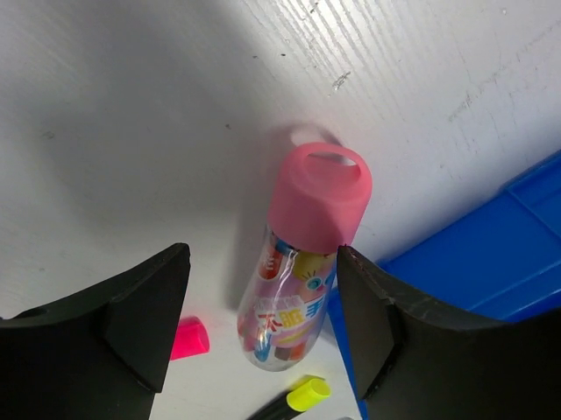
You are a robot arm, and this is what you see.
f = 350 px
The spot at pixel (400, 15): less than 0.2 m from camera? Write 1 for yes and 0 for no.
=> 1
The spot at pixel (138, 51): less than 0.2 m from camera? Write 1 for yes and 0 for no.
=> 1
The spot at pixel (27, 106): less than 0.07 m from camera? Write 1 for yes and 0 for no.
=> 0
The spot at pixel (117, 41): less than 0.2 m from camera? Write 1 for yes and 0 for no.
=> 1
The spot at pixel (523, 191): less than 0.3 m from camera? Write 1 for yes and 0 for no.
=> 1
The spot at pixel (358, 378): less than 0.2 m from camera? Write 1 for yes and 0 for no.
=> 1
